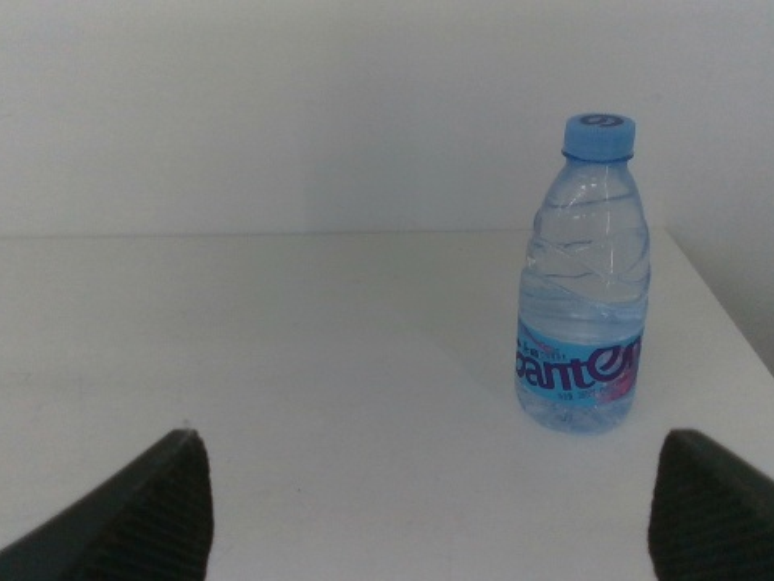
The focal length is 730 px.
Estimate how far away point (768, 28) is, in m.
0.56
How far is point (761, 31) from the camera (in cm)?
55.7
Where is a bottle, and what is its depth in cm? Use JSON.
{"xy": [584, 280], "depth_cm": 36.2}
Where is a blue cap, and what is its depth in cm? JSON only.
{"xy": [599, 131], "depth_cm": 33.6}
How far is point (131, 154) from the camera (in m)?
0.61
